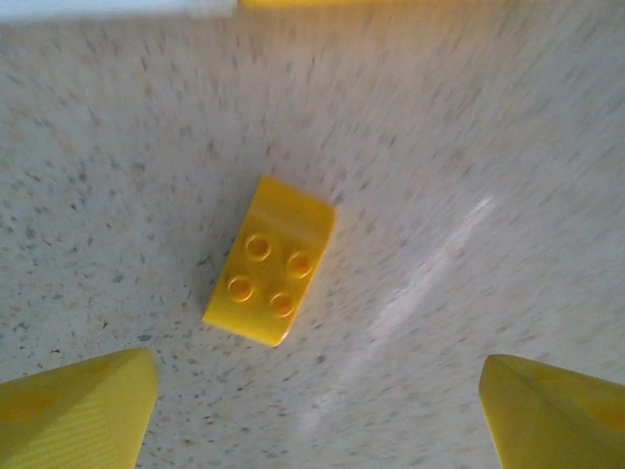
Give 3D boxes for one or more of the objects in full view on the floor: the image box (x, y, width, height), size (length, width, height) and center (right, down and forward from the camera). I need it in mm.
yellow toy brick: [203, 177, 132, 169]; [58, 31, 23]; [-16, 11, 145] mm

